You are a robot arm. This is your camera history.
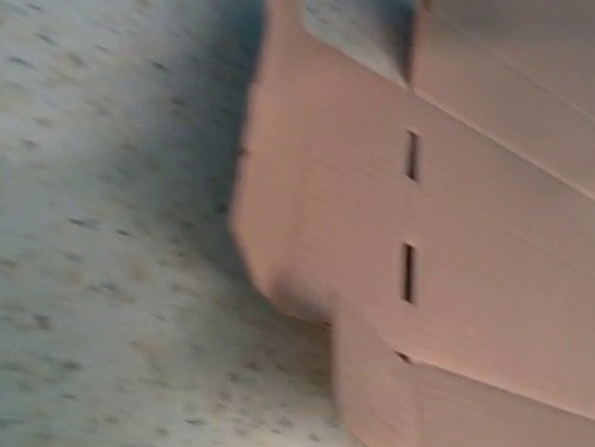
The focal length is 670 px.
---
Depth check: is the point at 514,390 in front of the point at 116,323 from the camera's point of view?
no

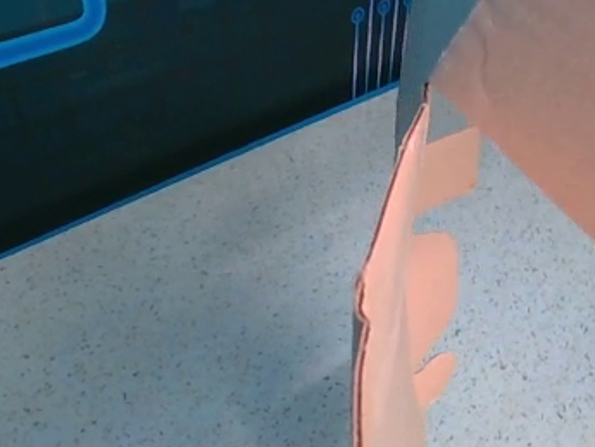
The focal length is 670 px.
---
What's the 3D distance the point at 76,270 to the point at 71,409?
13.2 cm

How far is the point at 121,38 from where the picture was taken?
55.5 cm

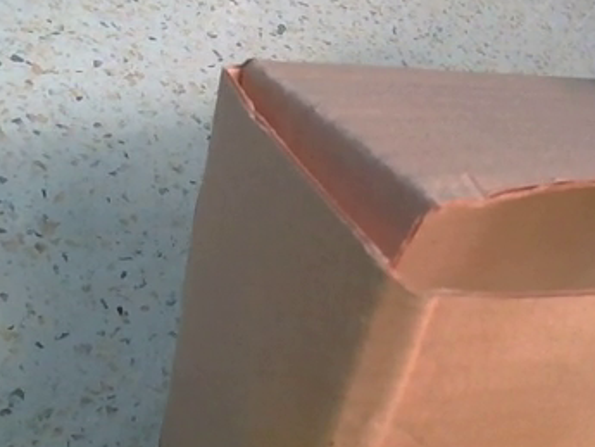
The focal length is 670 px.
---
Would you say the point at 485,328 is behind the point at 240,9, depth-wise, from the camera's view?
no

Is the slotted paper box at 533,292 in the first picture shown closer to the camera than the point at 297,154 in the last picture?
no

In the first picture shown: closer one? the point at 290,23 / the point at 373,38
the point at 290,23

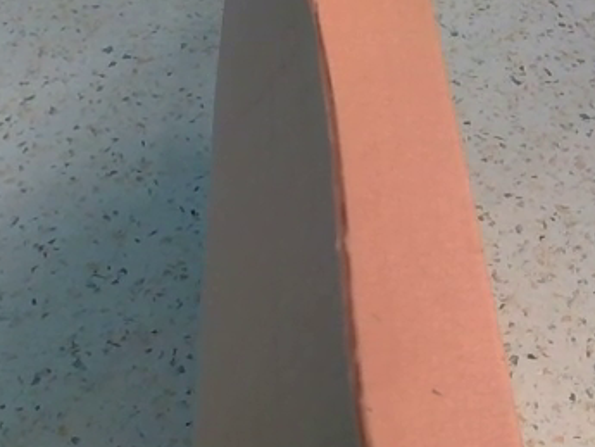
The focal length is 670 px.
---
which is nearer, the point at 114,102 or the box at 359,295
the box at 359,295

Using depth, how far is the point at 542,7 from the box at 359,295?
27.5 cm

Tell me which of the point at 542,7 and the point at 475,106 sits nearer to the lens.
the point at 475,106

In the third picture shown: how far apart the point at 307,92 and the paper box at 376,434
3.9 cm

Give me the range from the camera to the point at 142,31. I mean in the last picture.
29.0 cm

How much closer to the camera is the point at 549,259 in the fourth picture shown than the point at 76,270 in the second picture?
33.5 cm

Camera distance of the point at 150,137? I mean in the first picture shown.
18.5 cm

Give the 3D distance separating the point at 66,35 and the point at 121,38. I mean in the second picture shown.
4.4 cm

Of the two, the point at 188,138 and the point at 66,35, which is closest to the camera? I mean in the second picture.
the point at 66,35

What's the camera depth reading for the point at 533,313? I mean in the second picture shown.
51.5 cm

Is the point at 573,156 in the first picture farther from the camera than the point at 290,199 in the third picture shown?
yes

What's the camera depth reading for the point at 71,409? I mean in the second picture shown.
45.7 cm

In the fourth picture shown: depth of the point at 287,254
8.3 cm

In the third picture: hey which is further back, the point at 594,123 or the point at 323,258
the point at 594,123

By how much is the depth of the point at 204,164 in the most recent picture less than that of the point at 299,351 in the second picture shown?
24.7 cm

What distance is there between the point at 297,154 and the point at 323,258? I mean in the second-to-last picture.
1.3 cm

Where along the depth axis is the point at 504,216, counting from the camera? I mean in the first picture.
25.0 cm

